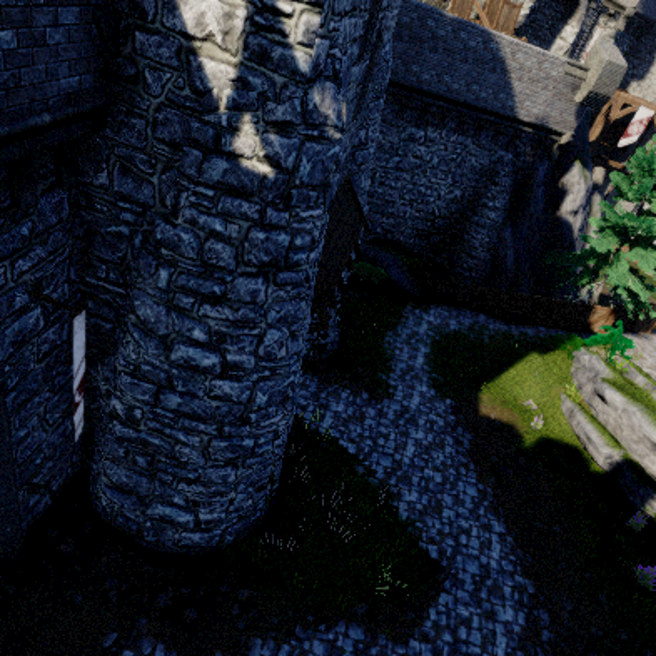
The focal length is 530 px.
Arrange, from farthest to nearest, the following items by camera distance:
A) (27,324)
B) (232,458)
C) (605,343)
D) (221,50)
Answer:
(605,343) → (232,458) → (27,324) → (221,50)

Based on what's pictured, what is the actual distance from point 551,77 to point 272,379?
69.1 ft

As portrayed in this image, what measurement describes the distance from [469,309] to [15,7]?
2305cm

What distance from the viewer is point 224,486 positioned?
1103 centimetres

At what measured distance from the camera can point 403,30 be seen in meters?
21.4

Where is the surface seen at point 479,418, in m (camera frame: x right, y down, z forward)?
(5.57, 3.37, 19.18)

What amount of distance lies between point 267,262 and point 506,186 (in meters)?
21.0

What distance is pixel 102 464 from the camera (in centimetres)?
1166

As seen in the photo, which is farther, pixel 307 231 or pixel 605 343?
pixel 605 343

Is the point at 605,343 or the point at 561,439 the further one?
the point at 605,343

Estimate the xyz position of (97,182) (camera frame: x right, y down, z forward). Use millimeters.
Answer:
(-3683, -2252, 9034)

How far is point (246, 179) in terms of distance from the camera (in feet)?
27.3

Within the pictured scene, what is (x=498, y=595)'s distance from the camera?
12822 millimetres

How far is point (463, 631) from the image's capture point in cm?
1171

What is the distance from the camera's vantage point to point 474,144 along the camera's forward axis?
1005 inches

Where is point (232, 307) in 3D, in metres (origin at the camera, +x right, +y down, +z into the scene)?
(-1.60, -0.28, 9.16)

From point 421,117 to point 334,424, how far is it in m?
14.3

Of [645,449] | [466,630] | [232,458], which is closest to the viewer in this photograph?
[232,458]

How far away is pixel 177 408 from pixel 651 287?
25.2 m

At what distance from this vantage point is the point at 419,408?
1850 cm

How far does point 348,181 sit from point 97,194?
7754 mm

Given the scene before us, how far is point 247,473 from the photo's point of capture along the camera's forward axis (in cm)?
1114

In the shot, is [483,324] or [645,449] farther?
[483,324]
